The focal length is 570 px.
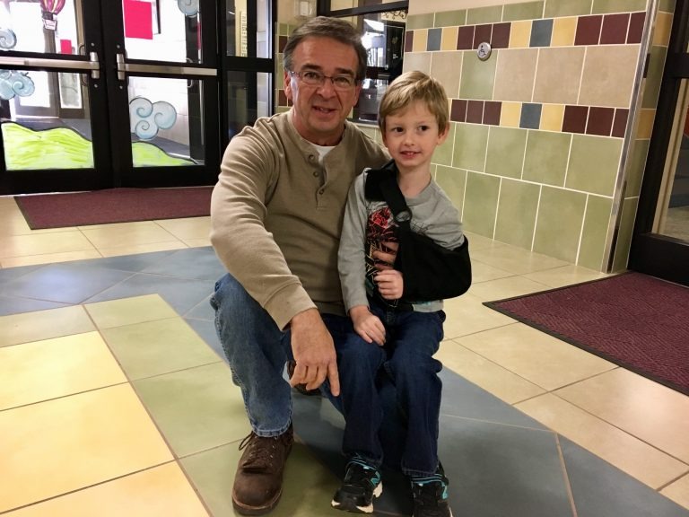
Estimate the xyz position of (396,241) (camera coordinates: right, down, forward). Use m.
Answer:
(0.12, -0.04, 1.27)

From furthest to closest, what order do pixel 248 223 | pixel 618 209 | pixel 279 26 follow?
pixel 279 26 > pixel 618 209 > pixel 248 223

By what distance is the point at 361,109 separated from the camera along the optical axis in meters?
4.55

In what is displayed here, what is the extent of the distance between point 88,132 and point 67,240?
1.61m

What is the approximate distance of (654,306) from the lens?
2.37 meters

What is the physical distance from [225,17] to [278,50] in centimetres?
54

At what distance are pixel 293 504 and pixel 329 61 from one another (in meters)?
0.97

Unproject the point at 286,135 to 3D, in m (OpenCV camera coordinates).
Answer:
(-0.14, -0.29, 1.35)

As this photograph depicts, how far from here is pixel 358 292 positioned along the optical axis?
4.03 ft

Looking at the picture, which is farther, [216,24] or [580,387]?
[216,24]

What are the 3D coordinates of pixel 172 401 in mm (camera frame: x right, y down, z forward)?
(-461, 384, 1524)

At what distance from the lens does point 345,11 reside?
4.67 metres

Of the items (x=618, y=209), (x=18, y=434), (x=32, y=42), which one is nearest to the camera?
(x=18, y=434)

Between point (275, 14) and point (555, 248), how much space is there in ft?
10.5

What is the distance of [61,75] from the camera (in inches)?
159

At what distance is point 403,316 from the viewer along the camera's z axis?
127cm

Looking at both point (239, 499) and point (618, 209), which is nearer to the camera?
point (239, 499)

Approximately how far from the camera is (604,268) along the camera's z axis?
2.80 metres

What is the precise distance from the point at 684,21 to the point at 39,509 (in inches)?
118

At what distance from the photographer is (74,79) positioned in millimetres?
4090

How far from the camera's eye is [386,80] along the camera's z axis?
4.43m

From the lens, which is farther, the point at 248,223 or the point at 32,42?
the point at 32,42

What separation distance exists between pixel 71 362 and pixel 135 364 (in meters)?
0.19
